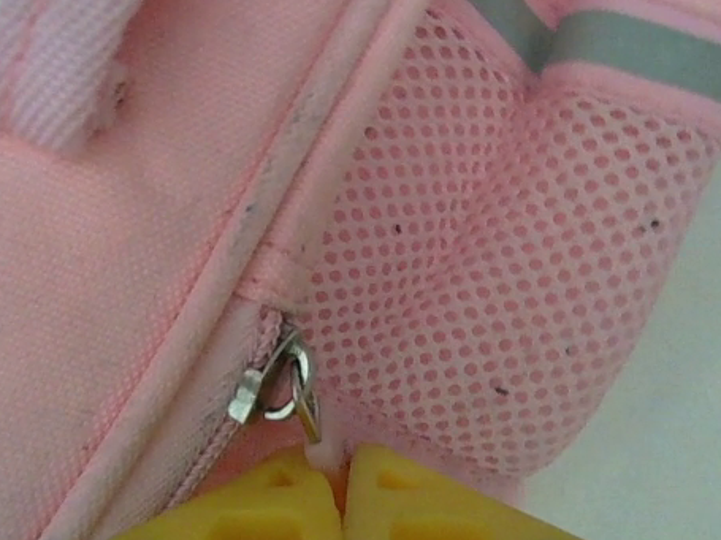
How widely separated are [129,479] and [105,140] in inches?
1.54

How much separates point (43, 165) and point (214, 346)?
0.093ft

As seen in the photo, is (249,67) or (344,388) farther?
(344,388)

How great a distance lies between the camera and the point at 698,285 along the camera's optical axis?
0.149m

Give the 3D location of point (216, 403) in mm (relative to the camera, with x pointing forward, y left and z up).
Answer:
(75, 17, -16)

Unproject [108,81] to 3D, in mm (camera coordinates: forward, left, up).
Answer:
(64, 26, 20)

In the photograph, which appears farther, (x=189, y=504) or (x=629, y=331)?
(x=629, y=331)

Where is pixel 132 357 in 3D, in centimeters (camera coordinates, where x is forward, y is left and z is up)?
(7.1, 2.6, -1.0)

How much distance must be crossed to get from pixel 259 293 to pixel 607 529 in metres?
0.119

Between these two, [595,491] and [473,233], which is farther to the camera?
[595,491]

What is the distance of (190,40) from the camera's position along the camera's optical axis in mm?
69

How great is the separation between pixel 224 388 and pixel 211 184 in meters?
0.024

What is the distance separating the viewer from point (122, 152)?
0.069 m

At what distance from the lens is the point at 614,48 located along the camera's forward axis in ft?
0.294

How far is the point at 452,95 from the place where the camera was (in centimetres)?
9.0

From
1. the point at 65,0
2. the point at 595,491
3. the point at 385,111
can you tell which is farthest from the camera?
the point at 595,491

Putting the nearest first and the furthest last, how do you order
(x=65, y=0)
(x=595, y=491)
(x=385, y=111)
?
(x=65, y=0), (x=385, y=111), (x=595, y=491)

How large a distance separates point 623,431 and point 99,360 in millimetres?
124

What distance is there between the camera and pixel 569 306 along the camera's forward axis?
0.304ft

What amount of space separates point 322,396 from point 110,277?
37mm

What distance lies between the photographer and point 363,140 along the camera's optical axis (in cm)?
8.6

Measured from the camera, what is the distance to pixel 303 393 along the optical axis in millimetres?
80

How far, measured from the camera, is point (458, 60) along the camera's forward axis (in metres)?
0.089
